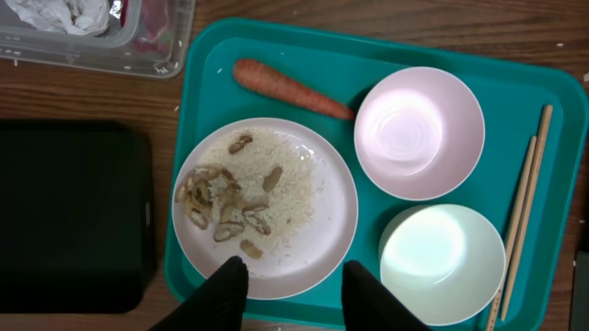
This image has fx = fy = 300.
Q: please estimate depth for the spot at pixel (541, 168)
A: approximately 0.320 m
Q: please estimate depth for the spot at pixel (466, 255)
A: approximately 0.316 m
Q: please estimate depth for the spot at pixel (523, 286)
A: approximately 0.333 m
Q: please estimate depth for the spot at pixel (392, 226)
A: approximately 0.296 m
